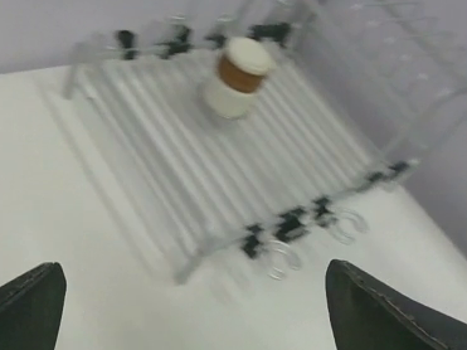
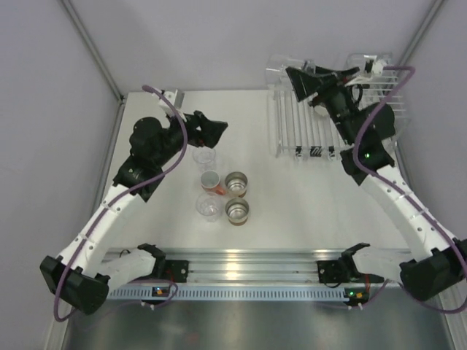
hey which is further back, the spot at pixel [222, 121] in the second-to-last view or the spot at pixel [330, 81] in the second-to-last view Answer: spot at pixel [330, 81] in the second-to-last view
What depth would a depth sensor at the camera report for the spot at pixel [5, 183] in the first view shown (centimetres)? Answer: 52.6
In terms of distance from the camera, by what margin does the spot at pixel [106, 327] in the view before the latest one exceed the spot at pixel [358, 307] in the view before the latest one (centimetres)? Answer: 35.1
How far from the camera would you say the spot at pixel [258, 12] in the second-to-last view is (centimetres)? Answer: 82.2
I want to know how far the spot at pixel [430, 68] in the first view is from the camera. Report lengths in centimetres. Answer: 80.2
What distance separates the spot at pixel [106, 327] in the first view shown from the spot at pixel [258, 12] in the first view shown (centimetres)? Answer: 56.8
